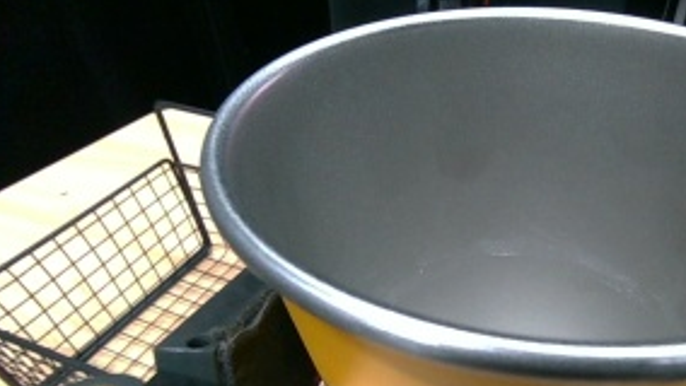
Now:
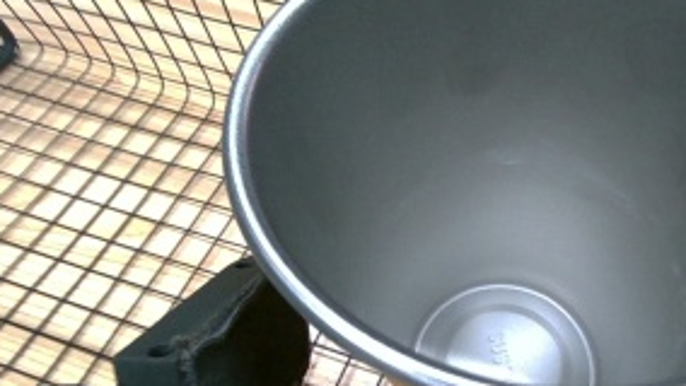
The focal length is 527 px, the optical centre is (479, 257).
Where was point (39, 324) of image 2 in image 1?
out of view
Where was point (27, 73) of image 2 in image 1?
[216, 264]
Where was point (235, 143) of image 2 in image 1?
moved
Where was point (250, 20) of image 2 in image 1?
hidden
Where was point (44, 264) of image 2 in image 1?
hidden
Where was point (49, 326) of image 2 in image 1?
out of view
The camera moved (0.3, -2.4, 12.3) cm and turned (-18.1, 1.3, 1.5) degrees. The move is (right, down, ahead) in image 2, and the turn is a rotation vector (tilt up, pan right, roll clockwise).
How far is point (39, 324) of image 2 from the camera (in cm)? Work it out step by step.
Match in image 1: out of view, so can't triangulate
Depth ≈ 17.5 cm
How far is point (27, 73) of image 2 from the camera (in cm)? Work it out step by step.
Match in image 1: (216, 264)
Lens distortion: small
Without the rotation = (216, 264) rotated by (18.1, -1.3, -1.5) degrees = (186, 99)
Parallax in x = 186 − 27 = 159 px
Pixels from centre = 186 − 479 = -293 px
Depth = (focal length × move right − pixels from centre × move ahead) / parallax = (527 × 0.3 − (-293) × 12.3) / 159 = (158.1 − (-3603.9)) / 159 = 3762 / 159 = 23.7 cm
